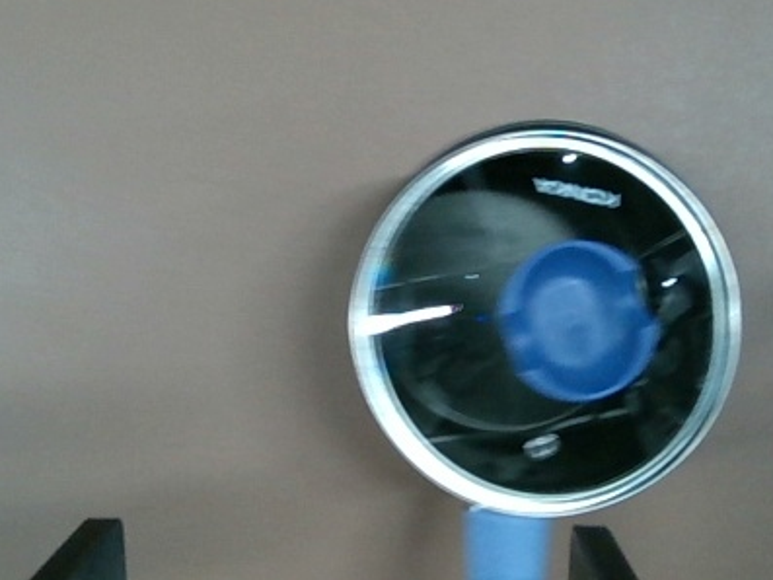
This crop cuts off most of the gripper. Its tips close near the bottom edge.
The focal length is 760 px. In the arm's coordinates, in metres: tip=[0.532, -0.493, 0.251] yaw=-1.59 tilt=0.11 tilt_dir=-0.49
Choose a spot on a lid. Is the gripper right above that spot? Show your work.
Lid: at (548, 298)
Spot straight below the gripper: (355, 400)
Gap right in the image ≈ 0.077 m
Gap up in the image ≈ 0.055 m
Image right, in the arm's axes = (cos(yaw), sin(yaw)) = (cos(-1.59), sin(-1.59)) = (-0.019, -1.000)
Image up, in the arm's axes = (-sin(yaw), cos(yaw)) = (1.000, -0.019)
Move = gap right × image right + gap up × image up = 0.077 × (-0.019, -1.000) + 0.055 × (1.000, -0.019) = (0.054, -0.078) m
Target = tip + move = (0.532, -0.493) + (0.054, -0.078) = (0.586, -0.571) m
Length of the move = √(0.054² + (-0.078)²) = 0.095 m
Lined up (within 0.02 m)? 0.095 ≥ 0.02, so no
